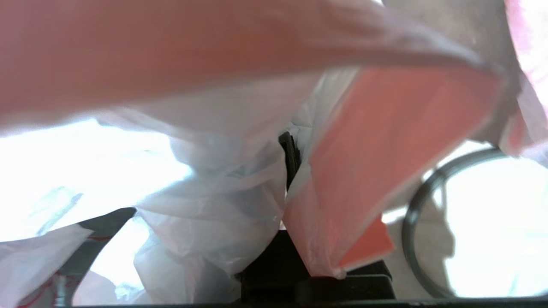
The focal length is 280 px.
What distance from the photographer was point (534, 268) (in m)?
0.370

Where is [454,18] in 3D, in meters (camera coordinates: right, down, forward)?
(0.212, -0.162, 0.322)

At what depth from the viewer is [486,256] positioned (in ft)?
1.237

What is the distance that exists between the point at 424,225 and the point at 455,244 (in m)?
0.052

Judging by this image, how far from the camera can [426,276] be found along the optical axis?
385 mm

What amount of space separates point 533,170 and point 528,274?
5.76 inches

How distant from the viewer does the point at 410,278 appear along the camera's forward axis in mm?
386

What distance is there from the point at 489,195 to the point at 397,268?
156mm

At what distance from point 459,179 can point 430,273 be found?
0.140 meters

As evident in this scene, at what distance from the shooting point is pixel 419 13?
1.066 ft

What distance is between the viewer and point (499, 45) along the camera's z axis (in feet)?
1.044

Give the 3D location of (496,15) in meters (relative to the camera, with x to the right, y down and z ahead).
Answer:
(0.256, -0.161, 0.315)

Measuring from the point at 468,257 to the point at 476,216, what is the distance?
6.2 cm

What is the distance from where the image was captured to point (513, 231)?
364 millimetres

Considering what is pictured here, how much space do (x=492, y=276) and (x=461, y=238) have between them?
71 mm

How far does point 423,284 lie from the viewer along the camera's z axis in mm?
384

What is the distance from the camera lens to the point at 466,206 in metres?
0.368

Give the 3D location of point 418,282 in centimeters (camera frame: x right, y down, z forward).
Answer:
(20.2, 17.9, 38.5)
